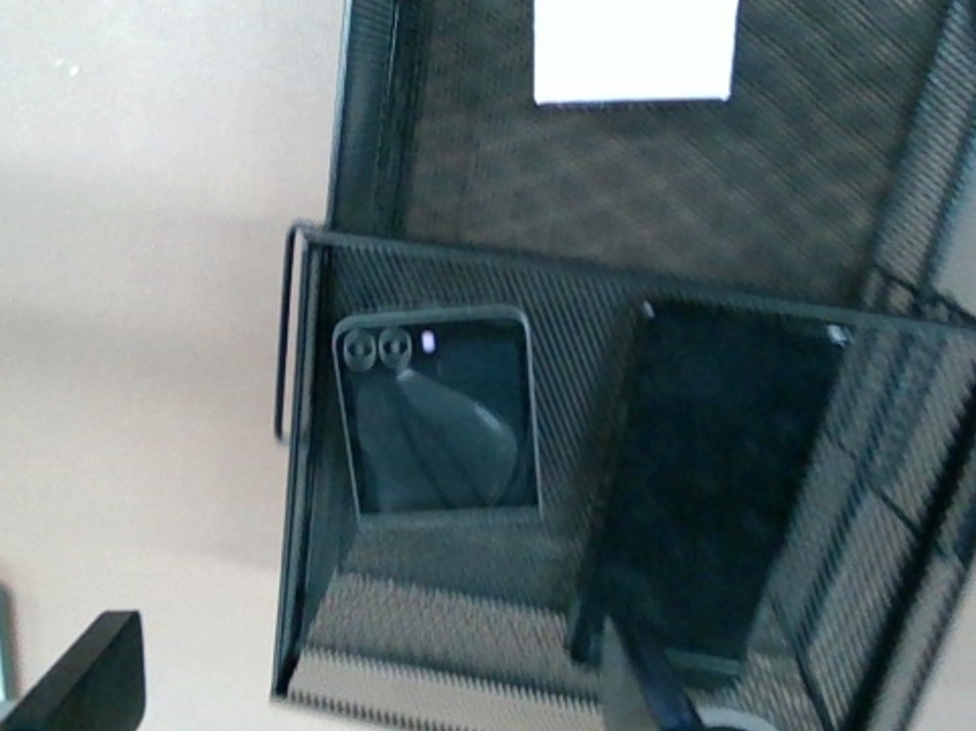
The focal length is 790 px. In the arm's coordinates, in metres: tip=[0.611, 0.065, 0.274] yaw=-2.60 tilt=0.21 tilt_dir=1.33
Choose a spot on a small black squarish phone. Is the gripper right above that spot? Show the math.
Small black squarish phone: pixel (438, 397)
Going straight down, the gripper lands at: (456, 405)
Error right in the picture ≈ -0.007 m
Error up in the picture ≈ 0.003 m
Picture right, in the arm's axes = (cos(yaw), sin(yaw)) = (cos(-2.60), sin(-2.60)) = (-0.857, -0.516)
Picture up, in the arm's axes = (-sin(yaw), cos(yaw)) = (0.516, -0.857)
Move = error right × picture right + error up × picture up = -0.007 × (-0.857, -0.516) + 0.003 × (0.516, -0.857) = (0.008, 0.001) m
Goal = tip + move = (0.611, 0.065) + (0.008, 0.001) = (0.619, 0.066) m
Length of the move = √(0.008² + 0.001²) = 0.008 m
Lined up (within 0.02 m)? 0.008 < 0.02, so yes
